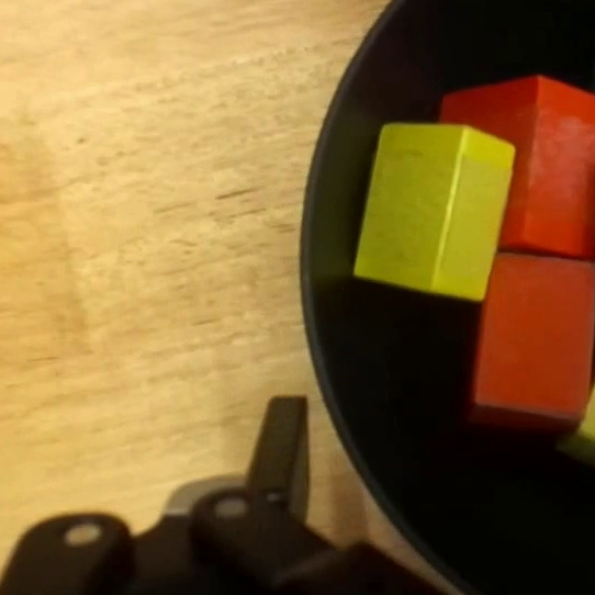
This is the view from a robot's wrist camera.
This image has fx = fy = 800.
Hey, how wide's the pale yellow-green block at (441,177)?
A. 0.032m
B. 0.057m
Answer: A. 0.032m
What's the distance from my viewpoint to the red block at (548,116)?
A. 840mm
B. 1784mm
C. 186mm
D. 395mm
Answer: C. 186mm
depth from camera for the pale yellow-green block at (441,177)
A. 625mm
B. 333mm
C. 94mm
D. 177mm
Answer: D. 177mm
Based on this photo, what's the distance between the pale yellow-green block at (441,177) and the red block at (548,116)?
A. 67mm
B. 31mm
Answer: B. 31mm
